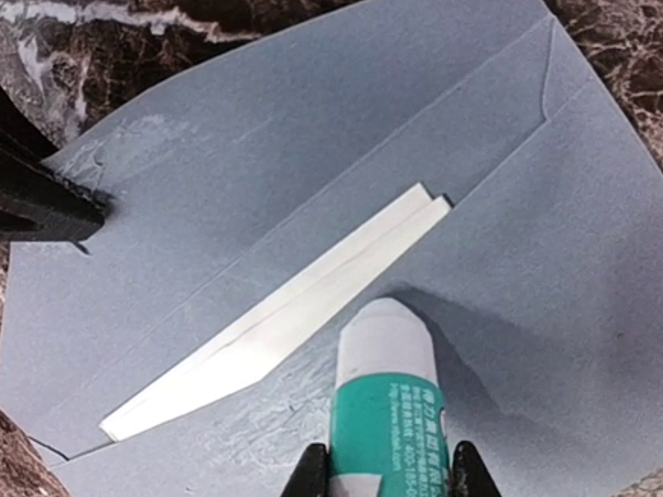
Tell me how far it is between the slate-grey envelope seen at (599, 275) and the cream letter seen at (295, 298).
0.071 m
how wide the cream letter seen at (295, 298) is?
0.014 m
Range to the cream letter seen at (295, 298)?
0.122 m
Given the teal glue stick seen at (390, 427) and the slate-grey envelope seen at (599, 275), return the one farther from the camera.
The slate-grey envelope
